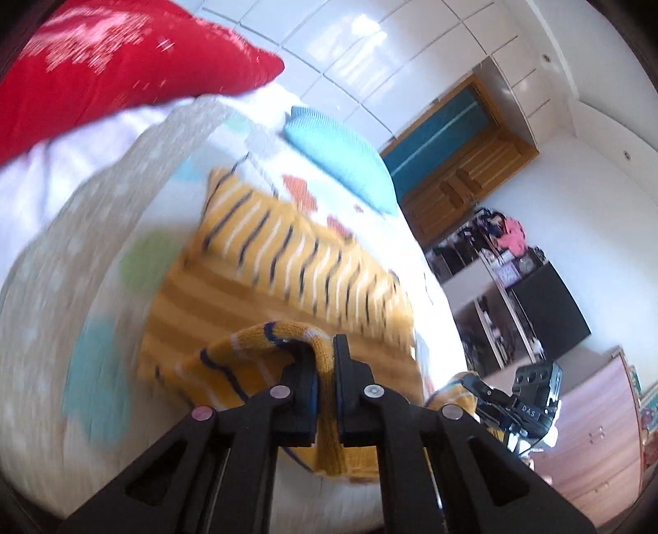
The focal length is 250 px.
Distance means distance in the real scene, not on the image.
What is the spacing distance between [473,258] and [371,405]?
8.031 ft

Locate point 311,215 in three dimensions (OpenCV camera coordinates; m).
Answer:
(-0.028, -0.115, 0.483)

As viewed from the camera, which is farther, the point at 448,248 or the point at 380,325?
the point at 448,248

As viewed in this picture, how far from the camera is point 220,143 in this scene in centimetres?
40.3

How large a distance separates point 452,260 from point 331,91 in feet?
6.343

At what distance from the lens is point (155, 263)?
0.209 metres

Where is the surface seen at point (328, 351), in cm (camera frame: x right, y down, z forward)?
(0.1, 3.2, 10.3)

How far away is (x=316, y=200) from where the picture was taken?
1.763 ft

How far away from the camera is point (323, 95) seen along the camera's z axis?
5.592 feet

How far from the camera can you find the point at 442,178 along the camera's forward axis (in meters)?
2.977

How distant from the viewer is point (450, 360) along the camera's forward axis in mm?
540

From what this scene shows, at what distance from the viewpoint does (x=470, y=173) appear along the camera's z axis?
2.591m

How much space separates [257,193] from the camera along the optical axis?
36.1 centimetres

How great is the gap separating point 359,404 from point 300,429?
22mm

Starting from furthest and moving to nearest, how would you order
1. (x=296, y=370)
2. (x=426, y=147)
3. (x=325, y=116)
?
(x=426, y=147), (x=325, y=116), (x=296, y=370)

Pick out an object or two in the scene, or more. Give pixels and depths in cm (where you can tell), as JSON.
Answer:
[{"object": "wooden door", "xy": [464, 173], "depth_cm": 267.7}, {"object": "bed", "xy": [61, 255]}, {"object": "striped sweater", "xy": [296, 255], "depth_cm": 34.1}]

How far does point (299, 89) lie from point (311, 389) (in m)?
2.217

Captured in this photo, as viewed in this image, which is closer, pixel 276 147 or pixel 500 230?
pixel 276 147
